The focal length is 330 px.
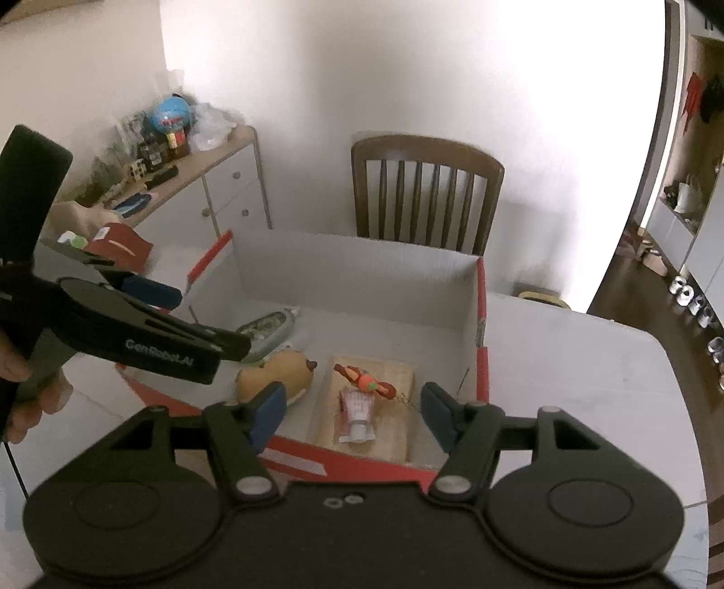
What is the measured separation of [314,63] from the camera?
80.5 centimetres

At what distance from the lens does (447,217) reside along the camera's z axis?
1.007 meters

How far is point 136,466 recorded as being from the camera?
54mm

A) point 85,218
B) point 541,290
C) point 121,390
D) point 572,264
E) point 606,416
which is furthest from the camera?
point 541,290

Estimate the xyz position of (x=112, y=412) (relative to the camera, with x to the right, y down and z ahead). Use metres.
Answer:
(-0.285, 0.120, 0.308)

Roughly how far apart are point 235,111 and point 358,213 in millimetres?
566

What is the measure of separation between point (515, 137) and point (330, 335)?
0.848 m

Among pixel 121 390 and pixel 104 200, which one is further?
pixel 104 200

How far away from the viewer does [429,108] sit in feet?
2.727

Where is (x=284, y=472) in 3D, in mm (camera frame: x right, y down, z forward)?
(-61, 142, 266)

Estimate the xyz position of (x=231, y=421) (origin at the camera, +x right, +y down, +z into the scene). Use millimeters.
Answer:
(-33, 30, 82)

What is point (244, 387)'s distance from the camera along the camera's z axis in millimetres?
286

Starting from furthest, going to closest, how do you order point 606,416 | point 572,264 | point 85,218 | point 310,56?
point 572,264 > point 310,56 > point 85,218 > point 606,416

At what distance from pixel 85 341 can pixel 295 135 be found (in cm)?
105.9

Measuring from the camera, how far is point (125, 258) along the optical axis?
460 mm

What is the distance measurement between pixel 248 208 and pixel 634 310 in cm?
206.7

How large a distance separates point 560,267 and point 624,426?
94.8cm

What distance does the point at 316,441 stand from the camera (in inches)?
11.53

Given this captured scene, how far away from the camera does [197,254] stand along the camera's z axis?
0.524 meters

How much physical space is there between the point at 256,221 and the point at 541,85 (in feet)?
3.381

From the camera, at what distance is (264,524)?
46 millimetres

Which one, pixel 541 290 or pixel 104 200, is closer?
pixel 104 200

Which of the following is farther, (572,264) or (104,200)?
(572,264)
